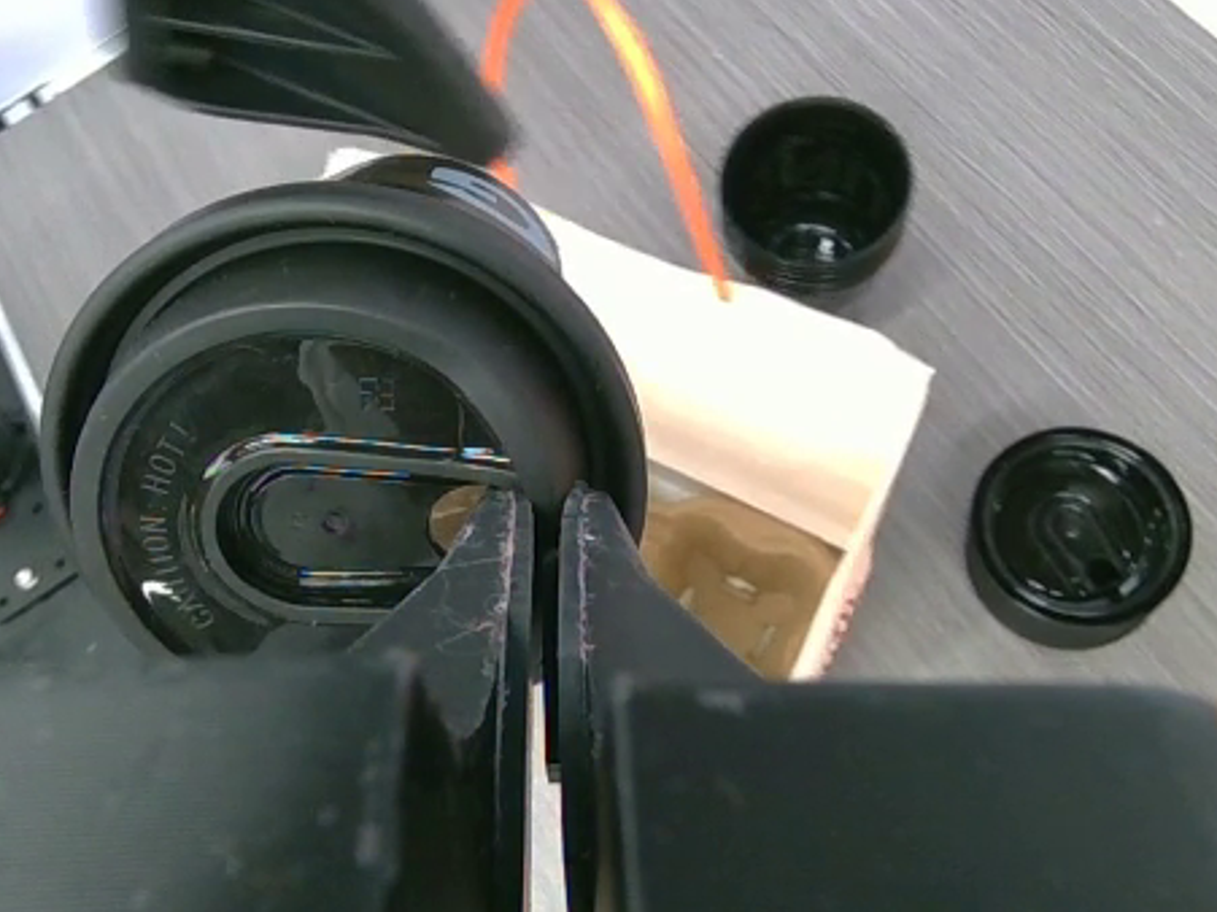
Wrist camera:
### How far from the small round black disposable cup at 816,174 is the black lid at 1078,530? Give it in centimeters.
21.4 cm

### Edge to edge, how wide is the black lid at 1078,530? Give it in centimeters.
9.9 cm

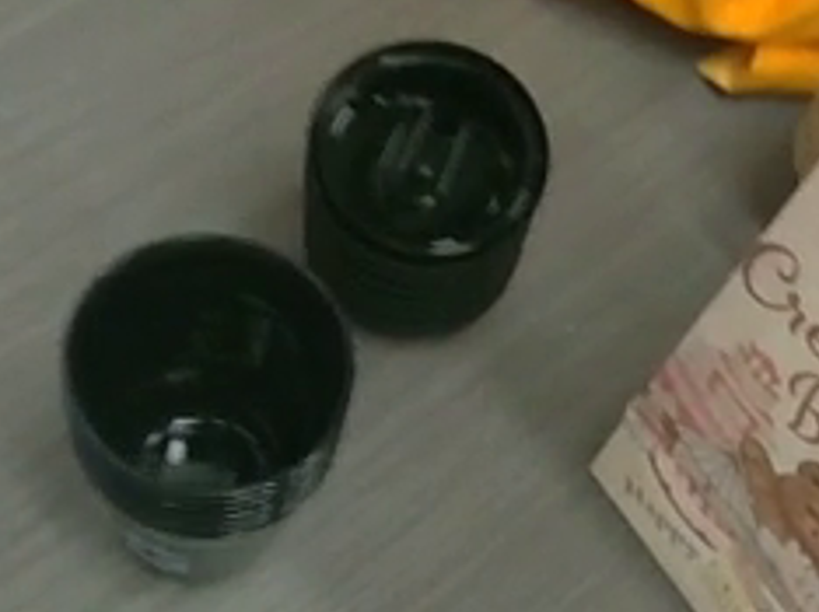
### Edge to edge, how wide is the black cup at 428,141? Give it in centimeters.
8.7 cm

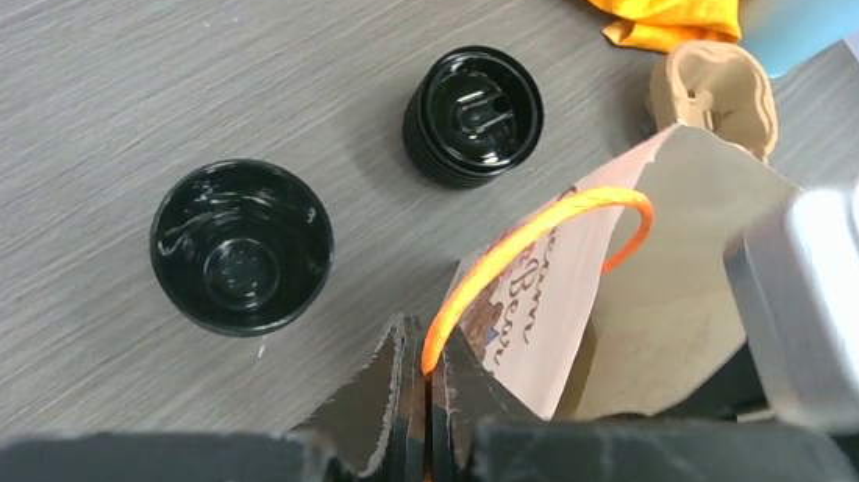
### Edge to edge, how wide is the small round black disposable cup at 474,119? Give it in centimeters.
8.7 cm

